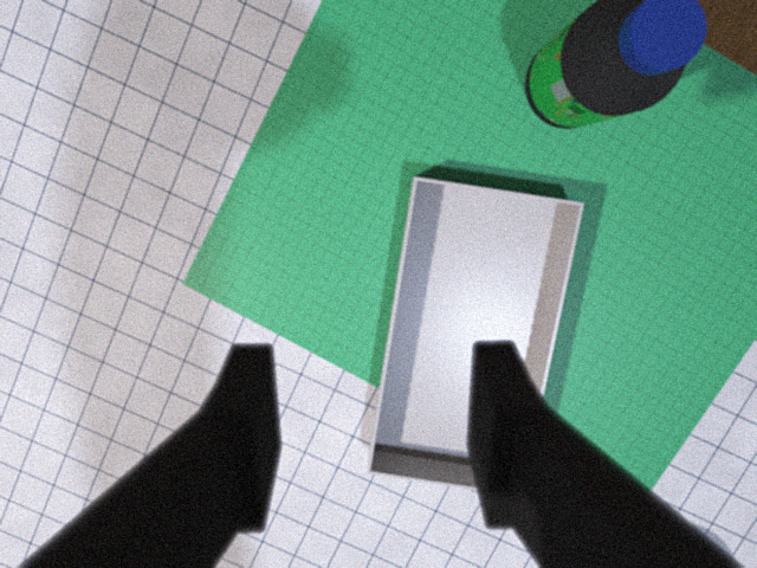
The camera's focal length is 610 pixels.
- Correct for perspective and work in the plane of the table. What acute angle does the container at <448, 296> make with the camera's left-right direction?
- 81°
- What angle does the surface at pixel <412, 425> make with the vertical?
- 90°
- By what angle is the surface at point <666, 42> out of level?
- 0°
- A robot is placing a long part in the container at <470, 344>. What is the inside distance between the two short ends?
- 18.8 cm
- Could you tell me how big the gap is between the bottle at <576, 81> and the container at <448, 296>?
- 4.4 cm
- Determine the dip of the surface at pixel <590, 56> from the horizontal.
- 62°
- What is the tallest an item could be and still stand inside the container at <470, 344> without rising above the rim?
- 3.1 cm
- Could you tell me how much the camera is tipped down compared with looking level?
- 80°
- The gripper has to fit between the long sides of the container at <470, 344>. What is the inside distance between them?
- 9.8 cm
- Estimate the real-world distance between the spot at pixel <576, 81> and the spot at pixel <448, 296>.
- 16.4 cm
